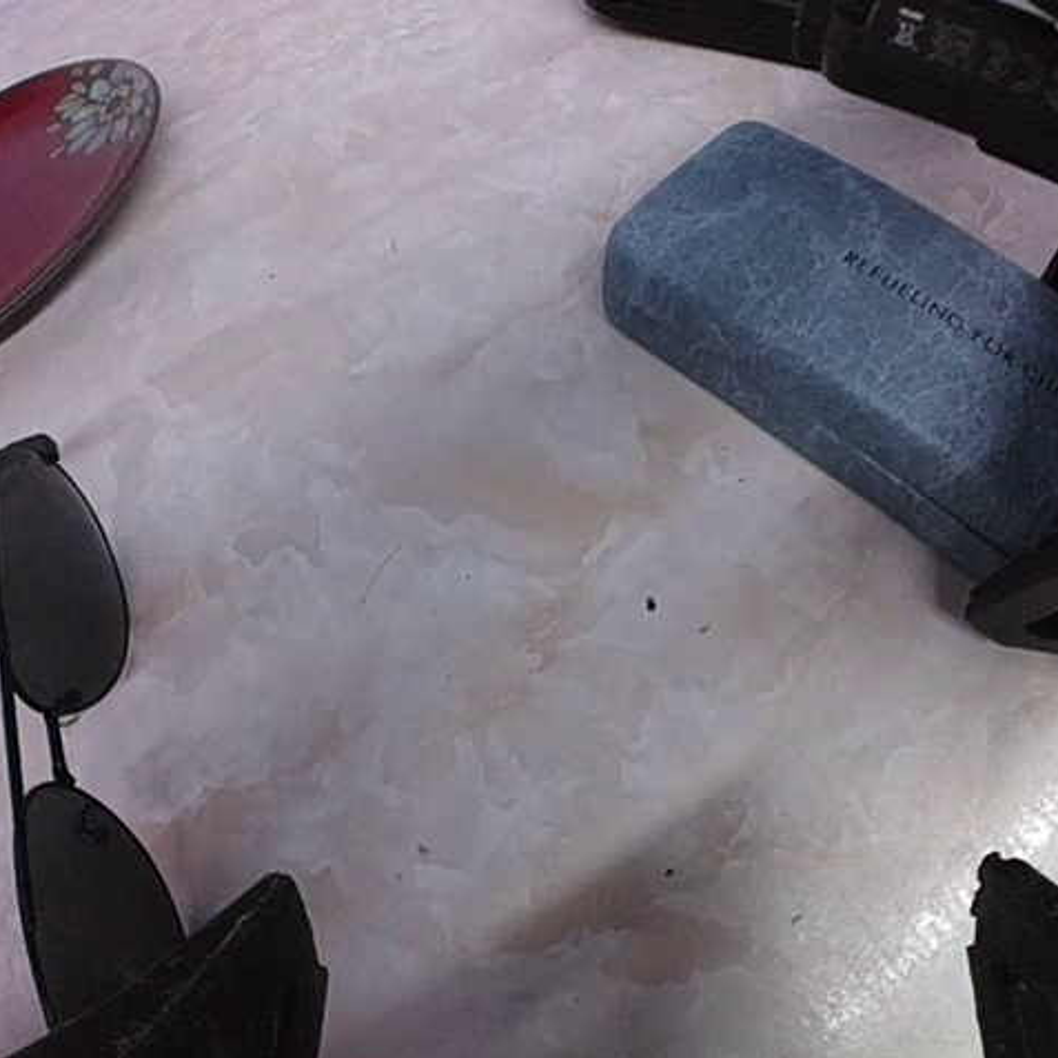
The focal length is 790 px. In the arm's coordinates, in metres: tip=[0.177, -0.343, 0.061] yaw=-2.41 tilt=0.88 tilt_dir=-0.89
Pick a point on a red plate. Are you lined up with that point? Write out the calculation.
Red plate: pixel (27, 176)
Going straight down, the gripper lands at: (626, 902)
Error right in the picture ≈ -0.224 m
Error up in the picture ≈ 0.223 m
Picture right, in the arm's axes = (cos(yaw), sin(yaw)) = (cos(-2.41), sin(-2.41)) = (-0.744, -0.668)
Picture up, in the arm's axes = (-sin(yaw), cos(yaw)) = (0.668, -0.744)
Move = error right × picture right + error up × picture up = -0.224 × (-0.744, -0.668) + 0.223 × (0.668, -0.744) = (0.316, -0.016) m
Target = tip + move = (0.177, -0.343) + (0.316, -0.016) = (0.493, -0.359) m
Length of the move = √(0.316² + (-0.016)²) = 0.316 m
Lined up (within 0.02 m)? 0.316 ≥ 0.02, so no
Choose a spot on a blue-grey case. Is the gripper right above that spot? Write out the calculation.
Blue-grey case: pixel (870, 333)
Going straight down, the gripper lands at: (626, 902)
Error right in the picture ≈ 0.053 m
Error up in the picture ≈ 0.111 m
Picture right, in the arm's axes = (cos(yaw), sin(yaw)) = (cos(-2.41), sin(-2.41)) = (-0.744, -0.668)
Picture up, in the arm's axes = (-sin(yaw), cos(yaw)) = (0.668, -0.744)
Move = error right × picture right + error up × picture up = 0.053 × (-0.744, -0.668) + 0.111 × (0.668, -0.744) = (0.035, -0.118) m
Target = tip + move = (0.177, -0.343) + (0.035, -0.118) = (0.212, -0.461) m
Length of the move = √(0.035² + (-0.118)²) = 0.123 m
Lined up (within 0.02 m)? 0.123 ≥ 0.02, so no
